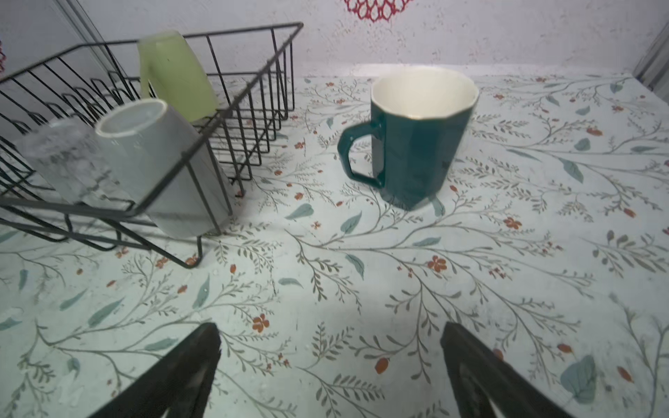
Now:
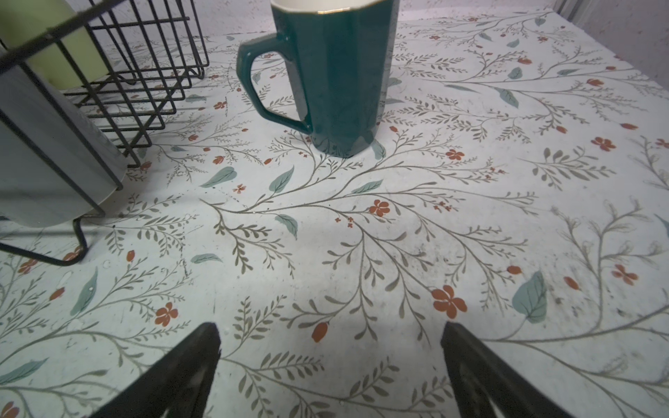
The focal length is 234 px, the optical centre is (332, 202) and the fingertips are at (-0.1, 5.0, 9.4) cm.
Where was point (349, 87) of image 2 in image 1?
[424, 165]
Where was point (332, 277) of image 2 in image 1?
[393, 319]
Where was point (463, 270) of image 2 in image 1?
[514, 338]
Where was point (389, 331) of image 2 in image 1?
[442, 378]
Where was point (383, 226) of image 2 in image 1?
[439, 281]
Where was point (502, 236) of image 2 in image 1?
[555, 313]
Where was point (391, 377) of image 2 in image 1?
out of view
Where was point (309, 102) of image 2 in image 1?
[386, 168]
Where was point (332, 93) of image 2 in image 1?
[409, 167]
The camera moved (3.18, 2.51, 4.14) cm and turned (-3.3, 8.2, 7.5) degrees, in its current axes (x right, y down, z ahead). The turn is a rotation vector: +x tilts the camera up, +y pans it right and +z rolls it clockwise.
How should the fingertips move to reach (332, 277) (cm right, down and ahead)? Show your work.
Same point in image 1: (393, 319)
Lens distortion: small
Corrected for the turn = (393, 319) rotated by (3.3, -8.2, -7.5) degrees = (370, 293)
Shift in x = 370 − 332 = 38 px
Pixels from centre = 370 − 332 = 38 px
Depth = (focal length × move right − pixels from centre × move ahead) / shift = (234 × 3.18 − 38 × 4.14) / 38 = (744.12 − 157.32) / 38 = 586.8 / 38 = 15.4 cm
Right of the camera ≈ 0.1 cm
Down from the camera ≈ 4.6 cm
Offset = (right, down, depth) − fingertips = (0.1, 4.6, 15.4) − (-0.1, 5.0, 9.4) = (0.2, -0.4, 6.0) cm
Between the fingers? no
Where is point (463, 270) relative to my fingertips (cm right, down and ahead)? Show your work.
Same point in image 1: (514, 338)
Lens distortion: small, but non-square pixels can throw off triangulation
Depth by eye ≈ 15.3 cm
Right of the camera ≈ 8.6 cm
Down from the camera ≈ 4.1 cm
Offset = (right, down, depth) − fingertips = (8.6, 4.1, 15.3) − (-0.1, 5.0, 9.4) = (8.7, -0.9, 5.9) cm
Between the fingers? no
